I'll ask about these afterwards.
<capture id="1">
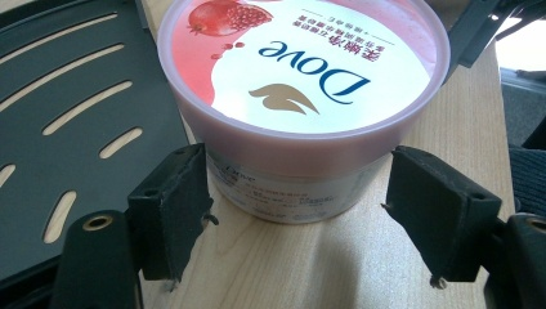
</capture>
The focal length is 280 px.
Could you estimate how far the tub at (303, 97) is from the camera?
7.2 centimeters
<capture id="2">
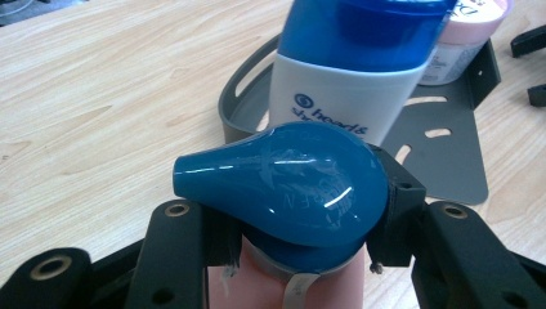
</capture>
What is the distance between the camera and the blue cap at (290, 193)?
7.3 centimeters
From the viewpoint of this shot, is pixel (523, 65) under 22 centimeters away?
No
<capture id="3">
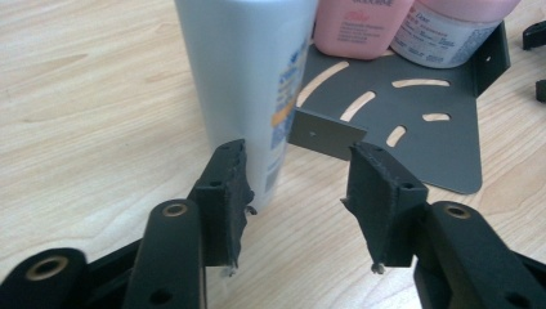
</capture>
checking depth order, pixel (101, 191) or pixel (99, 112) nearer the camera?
Pixel (101, 191)
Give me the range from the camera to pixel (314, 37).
25.0 centimeters
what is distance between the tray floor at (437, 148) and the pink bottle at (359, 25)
11.6 centimeters
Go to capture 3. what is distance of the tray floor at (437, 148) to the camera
21.9 centimeters
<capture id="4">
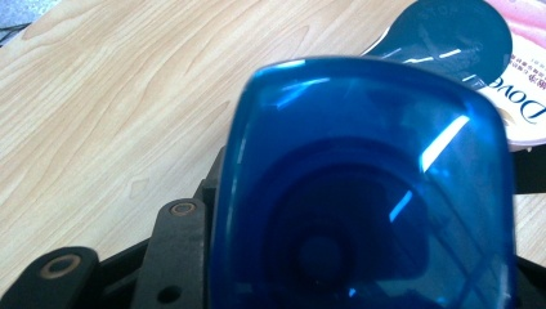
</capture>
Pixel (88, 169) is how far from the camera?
23.3 centimeters
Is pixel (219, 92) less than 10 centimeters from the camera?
No
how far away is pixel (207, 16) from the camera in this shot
25.6 centimeters
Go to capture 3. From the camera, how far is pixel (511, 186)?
21.0 centimeters
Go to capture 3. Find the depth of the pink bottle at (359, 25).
22.2 centimeters
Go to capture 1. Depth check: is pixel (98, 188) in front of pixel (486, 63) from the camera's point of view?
Yes
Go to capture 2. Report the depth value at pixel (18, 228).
20.5 centimeters
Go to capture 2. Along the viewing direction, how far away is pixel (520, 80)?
29.0 centimeters
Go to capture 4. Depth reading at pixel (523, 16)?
16.4 centimeters
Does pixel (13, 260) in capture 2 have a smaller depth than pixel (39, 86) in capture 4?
Yes
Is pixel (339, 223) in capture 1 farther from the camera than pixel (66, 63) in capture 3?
No
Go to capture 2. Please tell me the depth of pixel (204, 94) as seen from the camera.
27.6 centimeters
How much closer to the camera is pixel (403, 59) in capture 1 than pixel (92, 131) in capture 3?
12.7 centimeters
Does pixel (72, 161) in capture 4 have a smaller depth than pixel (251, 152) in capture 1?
No
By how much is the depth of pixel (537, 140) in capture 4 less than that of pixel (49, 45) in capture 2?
16.4 centimeters
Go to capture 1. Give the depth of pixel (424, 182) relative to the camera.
7.0 centimeters
